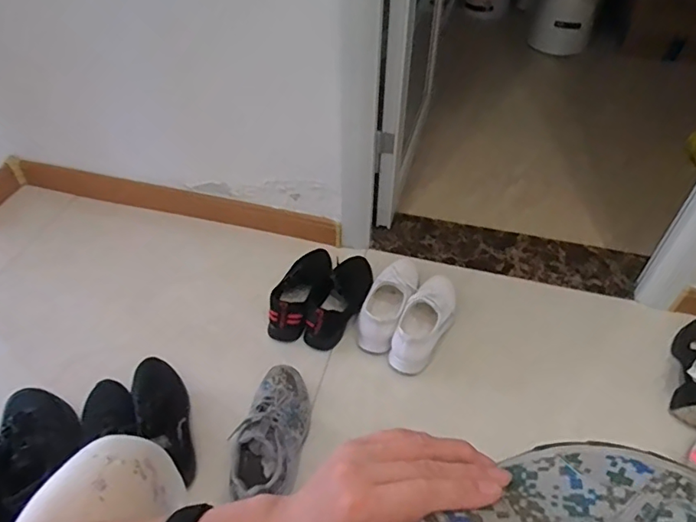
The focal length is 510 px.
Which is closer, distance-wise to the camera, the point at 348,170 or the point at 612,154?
the point at 348,170

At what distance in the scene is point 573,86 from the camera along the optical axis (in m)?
2.130

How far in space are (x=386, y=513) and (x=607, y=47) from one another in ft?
7.940

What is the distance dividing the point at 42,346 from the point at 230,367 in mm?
402

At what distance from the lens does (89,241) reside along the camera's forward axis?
132.9 cm

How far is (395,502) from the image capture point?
0.959 feet

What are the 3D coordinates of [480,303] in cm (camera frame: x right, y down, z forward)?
(30.1, 9.7, 117.0)

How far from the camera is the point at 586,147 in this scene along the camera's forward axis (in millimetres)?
1815

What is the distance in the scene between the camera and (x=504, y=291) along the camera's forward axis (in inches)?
46.85

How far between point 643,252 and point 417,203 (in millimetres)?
596

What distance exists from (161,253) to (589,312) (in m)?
1.022

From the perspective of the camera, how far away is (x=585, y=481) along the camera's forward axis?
0.981 feet

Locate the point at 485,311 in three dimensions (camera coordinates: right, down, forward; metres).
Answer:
(0.309, 0.115, 1.160)

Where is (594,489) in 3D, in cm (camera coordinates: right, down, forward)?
(14.0, 13.0, 29.3)

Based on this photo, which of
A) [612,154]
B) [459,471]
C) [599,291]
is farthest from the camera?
[612,154]

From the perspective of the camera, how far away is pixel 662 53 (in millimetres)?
2142

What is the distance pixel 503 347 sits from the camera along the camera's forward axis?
3.668 ft

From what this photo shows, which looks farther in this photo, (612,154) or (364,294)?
(612,154)

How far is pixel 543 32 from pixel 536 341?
1.615 metres

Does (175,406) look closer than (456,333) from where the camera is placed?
Yes

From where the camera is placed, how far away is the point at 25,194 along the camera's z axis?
1471mm

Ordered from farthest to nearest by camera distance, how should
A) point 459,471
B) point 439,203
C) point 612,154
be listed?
point 612,154
point 439,203
point 459,471

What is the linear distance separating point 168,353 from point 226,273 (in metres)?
0.238
